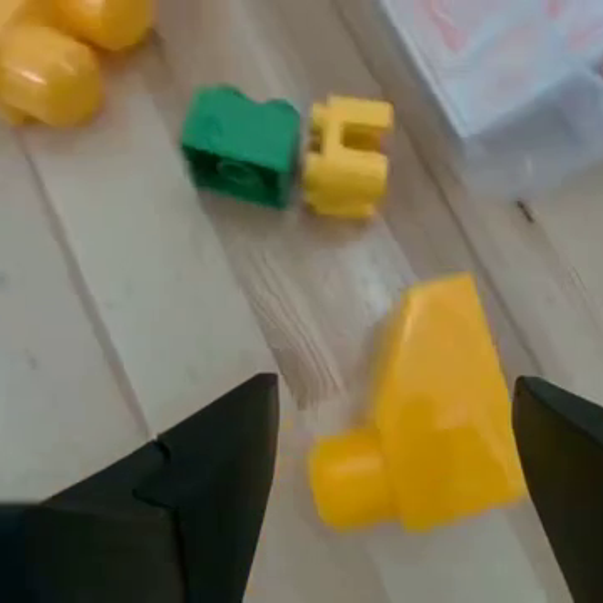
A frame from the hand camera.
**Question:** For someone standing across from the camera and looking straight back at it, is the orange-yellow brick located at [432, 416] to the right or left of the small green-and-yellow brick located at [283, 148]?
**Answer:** Left

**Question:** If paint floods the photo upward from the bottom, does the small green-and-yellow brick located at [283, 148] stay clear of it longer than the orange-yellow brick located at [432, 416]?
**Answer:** Yes

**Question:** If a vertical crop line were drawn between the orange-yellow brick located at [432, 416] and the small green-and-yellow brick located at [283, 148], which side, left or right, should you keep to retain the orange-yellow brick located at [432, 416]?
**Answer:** Right

